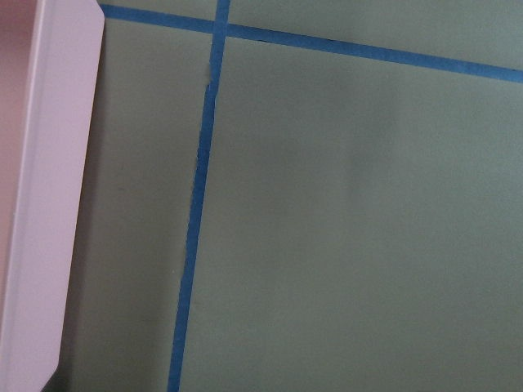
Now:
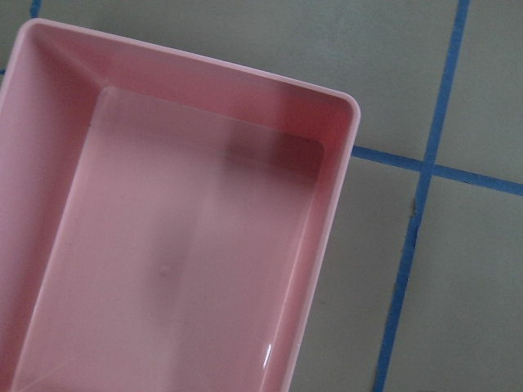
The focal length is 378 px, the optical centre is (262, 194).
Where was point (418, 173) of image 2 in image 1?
[211, 35]
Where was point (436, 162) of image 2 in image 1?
[229, 21]
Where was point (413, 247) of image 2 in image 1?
[211, 119]
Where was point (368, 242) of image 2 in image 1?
[163, 119]
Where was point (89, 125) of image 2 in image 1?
out of view
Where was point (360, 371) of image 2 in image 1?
[169, 255]
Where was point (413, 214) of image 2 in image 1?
[208, 82]
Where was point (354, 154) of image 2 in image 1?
[136, 19]
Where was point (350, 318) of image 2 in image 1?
[152, 202]
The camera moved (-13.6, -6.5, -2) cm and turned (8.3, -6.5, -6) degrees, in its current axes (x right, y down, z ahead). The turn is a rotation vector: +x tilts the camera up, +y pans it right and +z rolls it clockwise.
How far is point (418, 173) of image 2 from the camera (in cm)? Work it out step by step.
In image 1: (211, 35)
Lens distortion: small
Without the rotation = (211, 35) rotated by (-8.3, 6.5, 6) degrees = (269, 95)
Parallax in x = 269 − 418 = -149 px
Pixels from centre = 269 − 262 = 7 px
Depth = (focal length × move right − pixels from centre × move ahead) ÷ parallax = (378 × (-13.6) − 7 × (-2)) ÷ (-149) = (-5140.8 − (-14)) ÷ (-149) = -5126.8 ÷ (-149) = 34.4 cm
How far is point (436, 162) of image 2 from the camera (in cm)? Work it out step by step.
In image 1: (229, 21)
Lens distortion: small
Without the rotation = (229, 21) rotated by (-8.3, 6.5, 6) degrees = (287, 83)
Parallax in x = 287 − 436 = -149 px
Pixels from centre = 287 − 262 = 25 px
Depth = (focal length × move right − pixels from centre × move ahead) ÷ parallax = (378 × (-13.6) − 25 × (-2)) ÷ (-149) = (-5140.8 − (-50)) ÷ (-149) = -5090.8 ÷ (-149) = 34.2 cm
